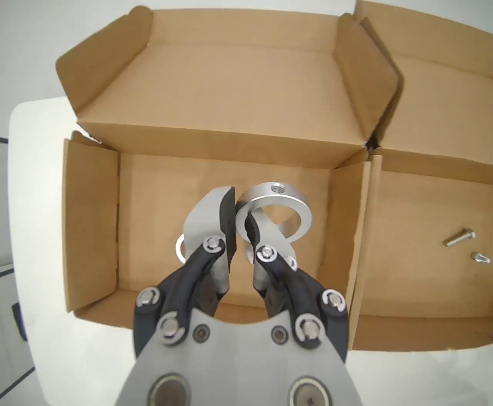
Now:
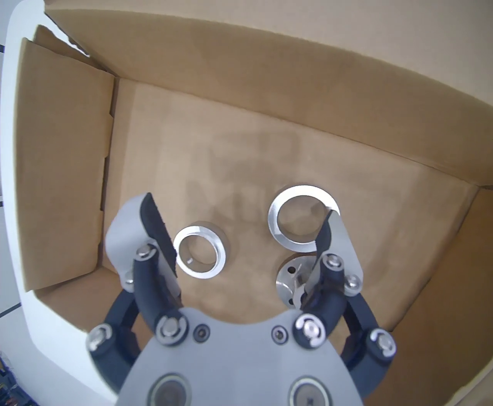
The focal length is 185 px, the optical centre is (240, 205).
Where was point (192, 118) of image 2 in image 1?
[173, 169]
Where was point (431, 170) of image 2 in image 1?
[306, 168]
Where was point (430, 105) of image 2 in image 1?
[278, 143]
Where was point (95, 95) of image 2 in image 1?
[108, 165]
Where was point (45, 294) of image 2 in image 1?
[82, 313]
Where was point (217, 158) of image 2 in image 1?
[193, 188]
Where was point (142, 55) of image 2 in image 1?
[141, 141]
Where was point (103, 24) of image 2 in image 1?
[119, 129]
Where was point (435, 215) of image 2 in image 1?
[317, 190]
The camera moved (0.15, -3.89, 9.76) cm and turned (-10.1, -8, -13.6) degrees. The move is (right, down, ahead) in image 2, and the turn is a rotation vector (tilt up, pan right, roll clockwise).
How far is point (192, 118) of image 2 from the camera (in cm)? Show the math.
Same point in image 1: (173, 169)
Lens distortion: small
Corrected for the turn = (173, 169) rotated by (10.1, 8, 13.6) degrees = (212, 124)
Disparity in x = 212 − 192 = 20 px
Pixels from centre = 212 − 240 = -28 px
Depth = (focal length × move right − pixels from centre × move ahead) / disparity = (185 × 0.15 − (-28) × 9.76) / 20 = (27.75 − (-273.28)) / 20 = 301.03 / 20 = 15.1 cm
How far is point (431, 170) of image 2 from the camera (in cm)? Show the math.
Same point in image 1: (306, 168)
Lens distortion: too large to triangulate
Depth ≈ 11.6 cm
